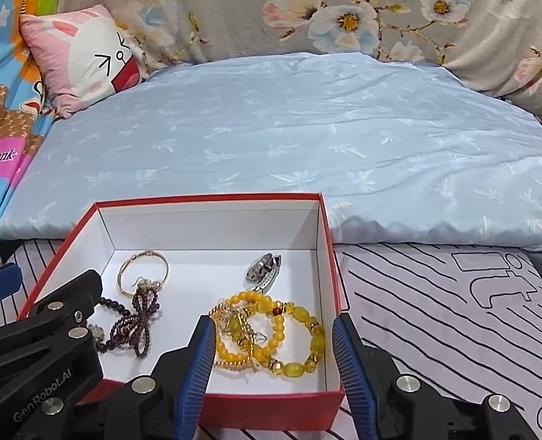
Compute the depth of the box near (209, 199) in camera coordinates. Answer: ~29.1 centimetres.
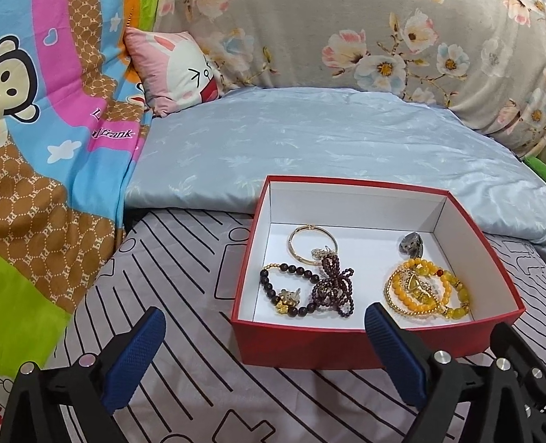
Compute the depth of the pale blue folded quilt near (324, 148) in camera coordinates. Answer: ~42.0 centimetres.
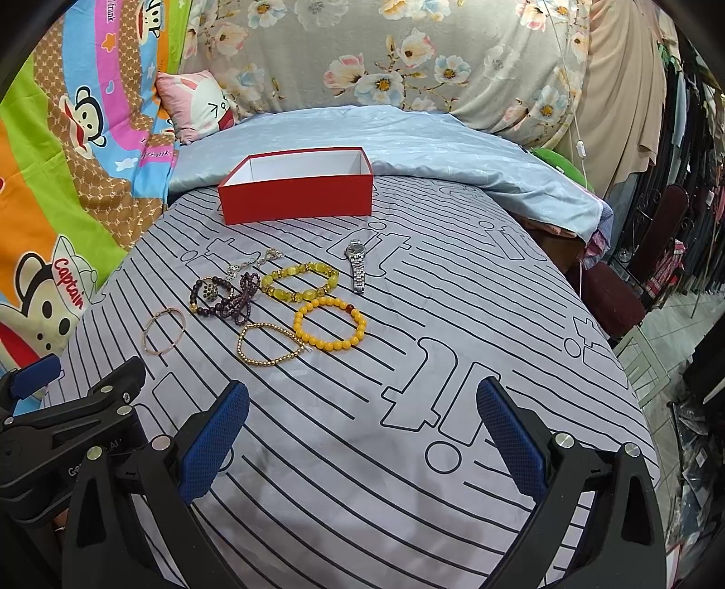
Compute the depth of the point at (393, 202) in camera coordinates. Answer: ~44.3 centimetres.
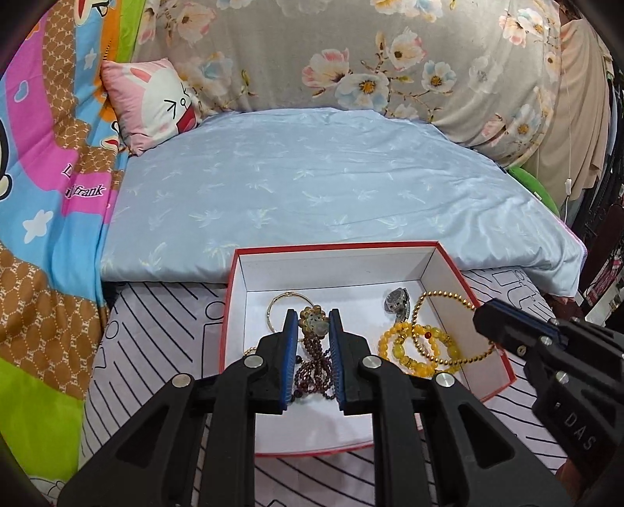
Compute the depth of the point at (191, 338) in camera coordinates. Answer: ~21.5 centimetres.
